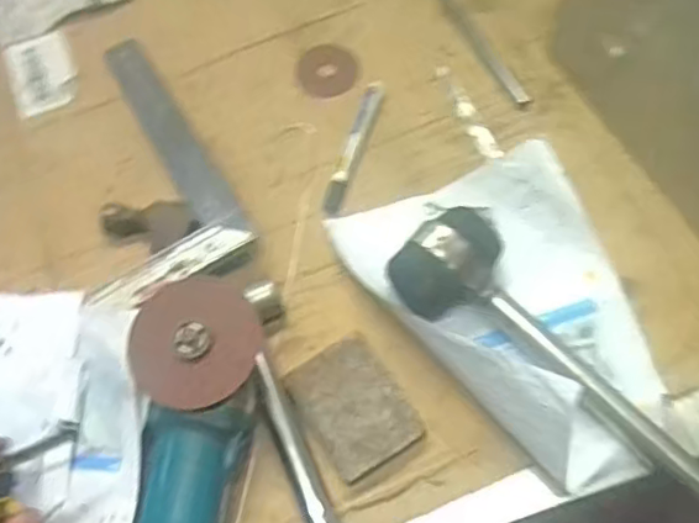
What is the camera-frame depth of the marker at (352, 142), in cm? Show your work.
Edge pixels: (380, 83), (326, 216)
Actual size across the line of sight ≈ 13.4 cm
Size in pixels = √((380 - 326)² + (216 - 83)²) = 144 px
Focal length ≈ 710 px
Distance from the camera = focal length · actual size / size in pixels = 710 · 13.4 / 144 = 66.1 cm
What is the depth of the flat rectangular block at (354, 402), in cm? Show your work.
Edge pixels: (318, 354), (389, 461)
Actual size across the line of sight ≈ 10.0 cm
Size in pixels = √((389 - 318)² + (461 - 354)²) = 128 px
Distance from the camera = focal length · actual size / size in pixels = 710 · 10.0 / 128 = 55.5 cm
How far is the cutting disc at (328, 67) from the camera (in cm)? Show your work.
Edge pixels: (296, 71), (360, 71)
Actual size across the line of sight ≈ 6.4 cm
Size in pixels = 360 - 296 = 64 px
Distance from the camera = focal length · actual size / size in pixels = 710 · 6.4 / 64 = 71.0 cm
